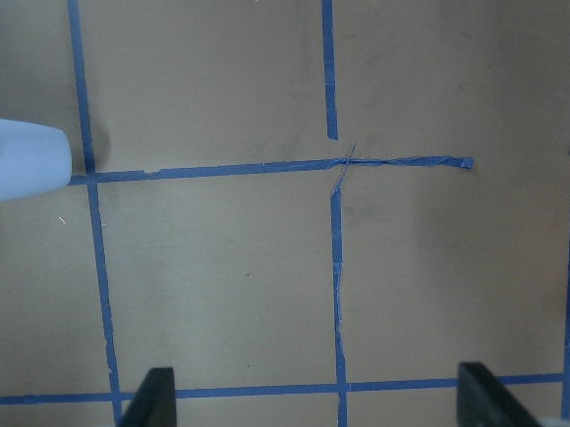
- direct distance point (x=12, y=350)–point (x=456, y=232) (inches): 19.4
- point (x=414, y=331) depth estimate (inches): 19.0
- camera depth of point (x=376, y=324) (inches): 19.0
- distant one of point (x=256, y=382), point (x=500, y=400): point (x=256, y=382)
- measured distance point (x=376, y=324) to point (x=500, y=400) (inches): 14.6
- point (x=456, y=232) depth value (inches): 18.3
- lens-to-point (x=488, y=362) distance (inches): 19.2
